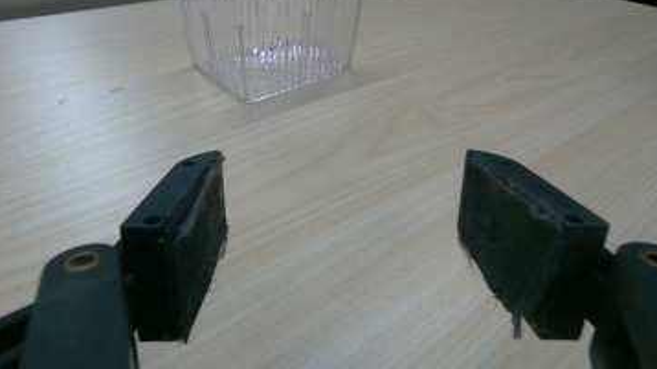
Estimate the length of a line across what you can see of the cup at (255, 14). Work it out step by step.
Real size ~ 12.2 cm
Edges: (182, 14), (358, 14)
Apparent size = 358 - 182 = 176 px
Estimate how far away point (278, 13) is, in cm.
23.5
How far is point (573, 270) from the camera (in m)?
0.07
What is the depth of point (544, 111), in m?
0.27
